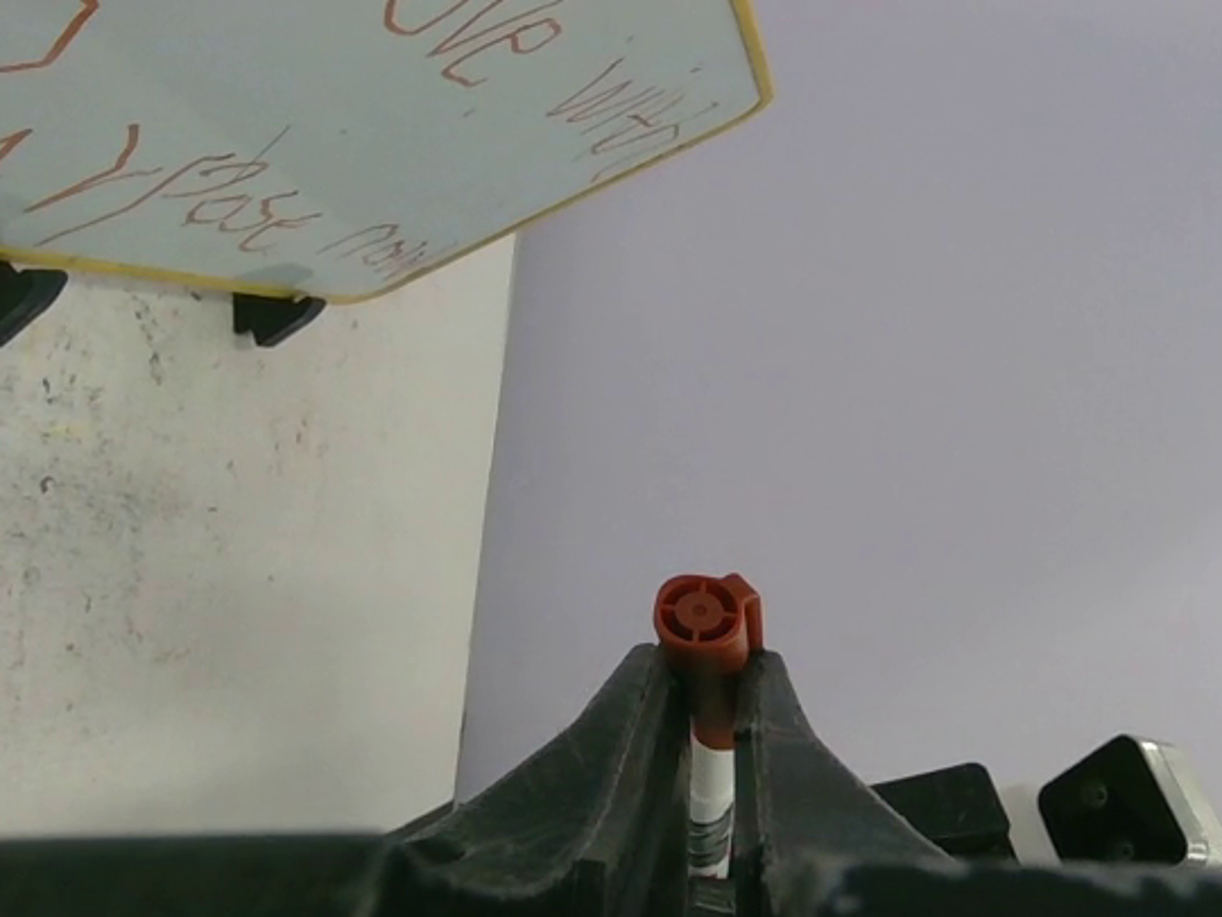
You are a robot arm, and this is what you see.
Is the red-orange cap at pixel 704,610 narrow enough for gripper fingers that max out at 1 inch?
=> yes
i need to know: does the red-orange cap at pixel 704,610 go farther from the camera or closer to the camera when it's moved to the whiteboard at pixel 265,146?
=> farther
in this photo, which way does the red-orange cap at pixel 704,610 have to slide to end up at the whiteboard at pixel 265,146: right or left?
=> left
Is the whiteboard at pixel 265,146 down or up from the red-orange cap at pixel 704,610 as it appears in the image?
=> up
